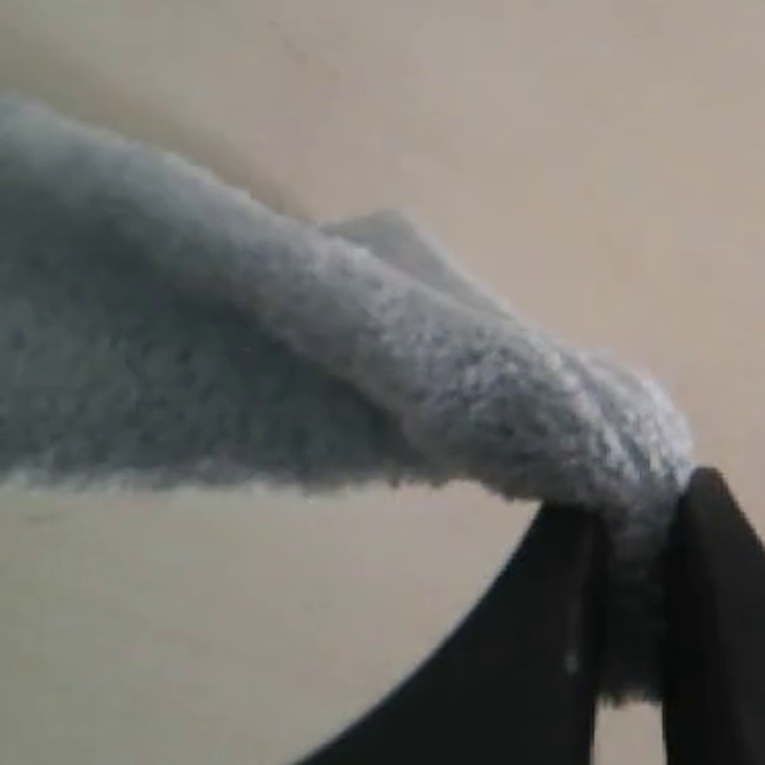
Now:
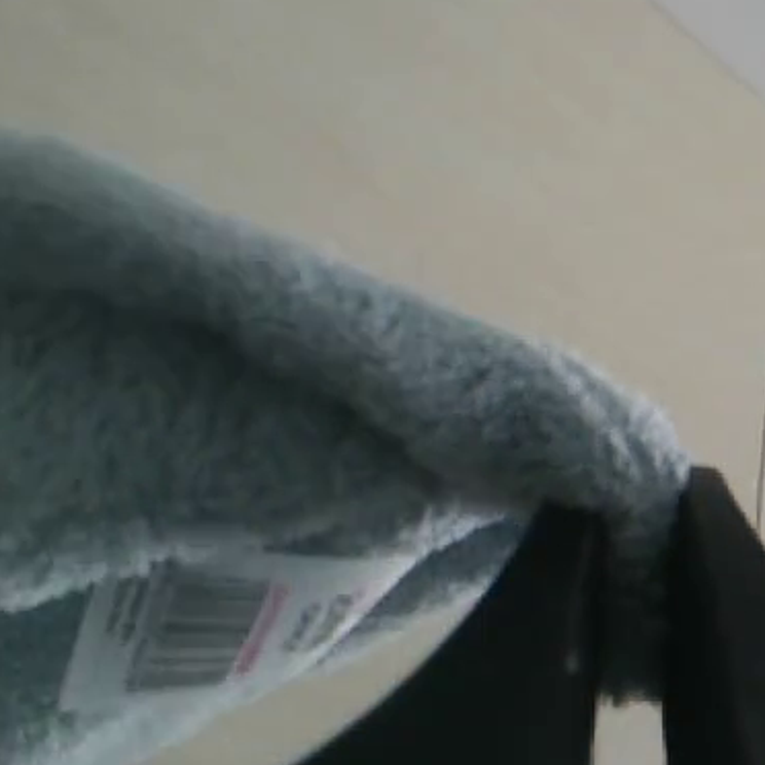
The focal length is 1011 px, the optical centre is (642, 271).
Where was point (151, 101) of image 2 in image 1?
[448, 192]
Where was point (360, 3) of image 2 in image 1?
[618, 99]
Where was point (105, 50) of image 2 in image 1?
[411, 151]
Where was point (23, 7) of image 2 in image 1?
[347, 118]
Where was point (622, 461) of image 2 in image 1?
moved
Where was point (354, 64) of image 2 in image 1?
[615, 153]
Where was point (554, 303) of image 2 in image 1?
out of view
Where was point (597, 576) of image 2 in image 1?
on the gripper
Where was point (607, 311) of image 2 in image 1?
out of view
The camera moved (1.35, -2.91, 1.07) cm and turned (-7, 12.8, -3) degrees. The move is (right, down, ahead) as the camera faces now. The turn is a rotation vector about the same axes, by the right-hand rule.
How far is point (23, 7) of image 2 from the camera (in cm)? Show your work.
Same point in image 1: (347, 118)
Lens distortion: small
With the camera's turn undone = (347, 118) rotated by (7, -12.8, 3) degrees = (80, -58)
Disparity in y = -58 - 7 = -65 px
Pixels from centre = -58 - 271 = -329 px
Depth = (focal length * move down - pixels from centre * move ahead) / disparity = (1011 * (-2.91) - (-329) * 1.07) / (-65) = (-2942.01 - (-352.03)) / (-65) = -2589.98 / (-65) = 39.8 cm
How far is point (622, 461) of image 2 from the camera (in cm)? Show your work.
Same point in image 1: it moved, so can't triangulate
Depth ≈ 11.2 cm
